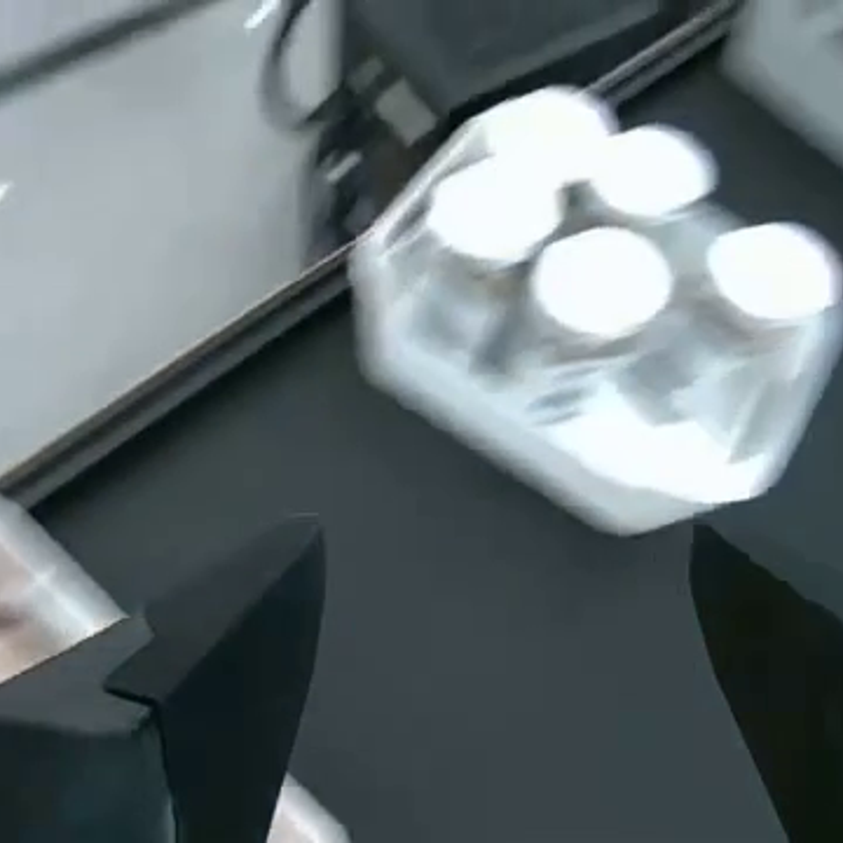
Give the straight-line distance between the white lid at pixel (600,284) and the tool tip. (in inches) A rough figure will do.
Approximately 8 in.

